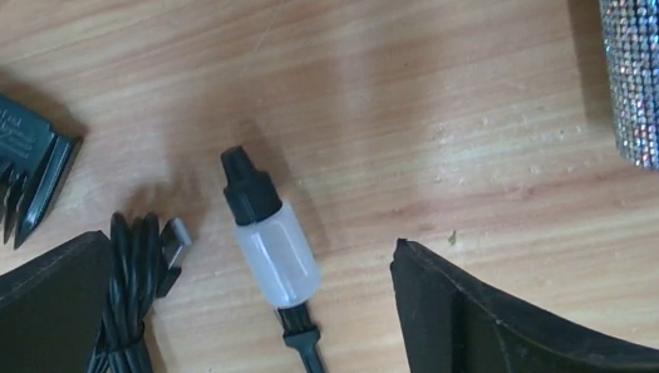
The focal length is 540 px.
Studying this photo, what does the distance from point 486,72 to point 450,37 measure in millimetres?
16

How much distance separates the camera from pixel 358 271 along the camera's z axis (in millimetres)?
193

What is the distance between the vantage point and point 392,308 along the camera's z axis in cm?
19.9

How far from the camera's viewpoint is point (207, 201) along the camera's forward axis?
18.2cm

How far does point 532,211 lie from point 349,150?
65 millimetres

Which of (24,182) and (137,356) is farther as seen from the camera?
(137,356)

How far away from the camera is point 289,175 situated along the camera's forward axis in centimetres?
18.0

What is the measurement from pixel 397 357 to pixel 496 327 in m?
0.127

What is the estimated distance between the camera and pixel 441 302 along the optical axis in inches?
4.32

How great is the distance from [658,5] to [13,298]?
0.502ft

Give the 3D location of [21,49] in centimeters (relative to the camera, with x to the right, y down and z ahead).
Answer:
(-9.9, -4.4, 16.2)

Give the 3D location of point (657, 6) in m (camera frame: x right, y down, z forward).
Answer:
(0.076, -0.042, 0.134)

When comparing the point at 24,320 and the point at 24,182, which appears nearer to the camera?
the point at 24,320

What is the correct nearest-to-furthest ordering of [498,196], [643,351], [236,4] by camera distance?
[643,351], [236,4], [498,196]

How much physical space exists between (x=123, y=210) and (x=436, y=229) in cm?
10.8

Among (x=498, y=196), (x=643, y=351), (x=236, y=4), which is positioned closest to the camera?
(x=643, y=351)

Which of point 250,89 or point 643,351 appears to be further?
point 250,89

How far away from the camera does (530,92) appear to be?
17.3cm

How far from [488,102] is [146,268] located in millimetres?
121

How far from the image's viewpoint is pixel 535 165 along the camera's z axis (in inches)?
7.14

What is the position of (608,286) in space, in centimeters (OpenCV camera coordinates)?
(9.6, 3.5, 19.8)

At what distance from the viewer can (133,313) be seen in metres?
0.180

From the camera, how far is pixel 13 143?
0.534ft
